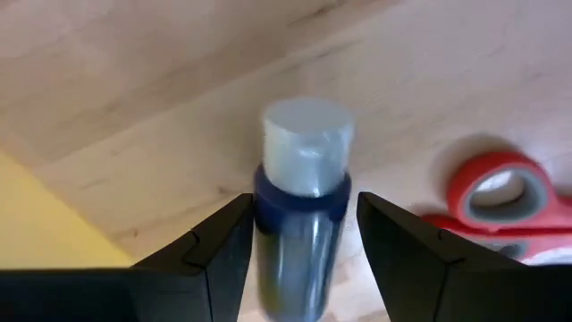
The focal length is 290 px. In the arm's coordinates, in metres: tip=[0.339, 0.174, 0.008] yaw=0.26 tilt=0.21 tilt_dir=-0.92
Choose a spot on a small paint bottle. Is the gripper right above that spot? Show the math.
Small paint bottle: at (299, 201)
Going straight down, the gripper lands at: (312, 208)
Gap right in the picture ≈ -0.007 m
Gap up in the picture ≈ 0.014 m
Picture right, in the arm's axes = (cos(yaw), sin(yaw)) = (cos(0.26), sin(0.26)) = (0.966, 0.257)
Picture up, in the arm's axes = (-sin(yaw), cos(yaw)) = (-0.257, 0.966)
Move = gap right × picture right + gap up × picture up = -0.007 × (0.966, 0.257) + 0.014 × (-0.257, 0.966) = (-0.010, 0.012) m
Target = tip + move = (0.339, 0.174) + (-0.010, 0.012) = (0.329, 0.186) m
Distance to move = √((-0.010)² + 0.012²) = 0.016 m
Lined up (within 0.02 m)? 0.016 < 0.02, so yes
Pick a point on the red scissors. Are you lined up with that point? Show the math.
Red scissors: at (500, 197)
Going straight down, the gripper lands at: (312, 208)
Gap right in the picture ≈ 0.093 m
Gap up in the picture ≈ -0.012 m, ignoring height (the point only appears above the landing spot because of the viewpoint)
Picture right, in the arm's axes = (cos(yaw), sin(yaw)) = (cos(0.26), sin(0.26)) = (0.966, 0.257)
Picture up, in the arm's axes = (-sin(yaw), cos(yaw)) = (-0.257, 0.966)
Move = gap right × picture right + gap up × picture up = 0.093 × (0.966, 0.257) + (-0.012) × (-0.257, 0.966) = (0.093, 0.012) m
Target = tip + move = (0.339, 0.174) + (0.093, 0.012) = (0.432, 0.186) m
Distance to move = √(0.093² + 0.012²) = 0.094 m
Lined up (within 0.02 m)? 0.094 ≥ 0.02, so no
